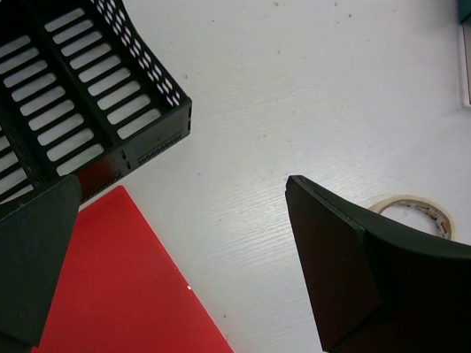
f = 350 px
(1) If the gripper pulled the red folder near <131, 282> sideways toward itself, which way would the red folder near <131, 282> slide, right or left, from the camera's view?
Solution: right
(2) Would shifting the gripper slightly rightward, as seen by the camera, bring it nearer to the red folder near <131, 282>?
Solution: no
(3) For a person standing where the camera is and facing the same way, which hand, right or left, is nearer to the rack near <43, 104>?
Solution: left
